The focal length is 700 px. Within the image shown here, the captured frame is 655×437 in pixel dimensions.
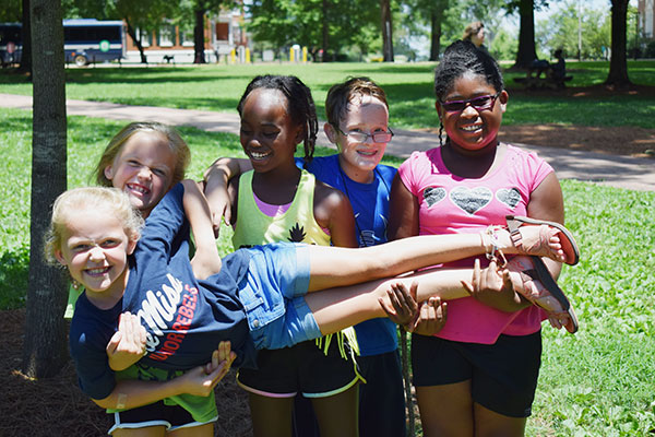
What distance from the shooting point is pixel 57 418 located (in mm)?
3414

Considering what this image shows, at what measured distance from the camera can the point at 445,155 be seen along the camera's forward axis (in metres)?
2.61

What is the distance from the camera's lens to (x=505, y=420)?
2.49 meters

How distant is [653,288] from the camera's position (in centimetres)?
516

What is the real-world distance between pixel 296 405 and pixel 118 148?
124 cm

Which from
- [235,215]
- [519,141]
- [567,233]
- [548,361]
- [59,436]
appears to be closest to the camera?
[567,233]

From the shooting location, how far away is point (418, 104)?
671 inches

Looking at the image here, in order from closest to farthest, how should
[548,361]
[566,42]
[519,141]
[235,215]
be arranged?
[235,215] → [548,361] → [519,141] → [566,42]

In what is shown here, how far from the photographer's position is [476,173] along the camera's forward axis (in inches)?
100.0

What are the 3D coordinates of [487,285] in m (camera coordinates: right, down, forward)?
(0.53, 0.22, 2.33)

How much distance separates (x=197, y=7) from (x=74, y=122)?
34346 millimetres

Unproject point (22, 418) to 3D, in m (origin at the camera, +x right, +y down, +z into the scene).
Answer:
(-1.48, 0.97, 3.40)

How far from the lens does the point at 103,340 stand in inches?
85.7

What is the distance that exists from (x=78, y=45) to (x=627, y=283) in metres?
43.9

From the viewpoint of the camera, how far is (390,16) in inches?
2045

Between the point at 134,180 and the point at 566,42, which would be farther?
the point at 566,42

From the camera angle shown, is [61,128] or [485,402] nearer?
[485,402]

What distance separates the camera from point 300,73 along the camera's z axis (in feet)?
107

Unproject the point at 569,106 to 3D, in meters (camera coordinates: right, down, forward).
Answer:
(5.79, -2.68, 16.78)

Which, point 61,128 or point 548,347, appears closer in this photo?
point 61,128

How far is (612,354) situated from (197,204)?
2859 mm

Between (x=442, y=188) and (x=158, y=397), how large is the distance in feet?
3.95

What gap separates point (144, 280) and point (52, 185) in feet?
5.30
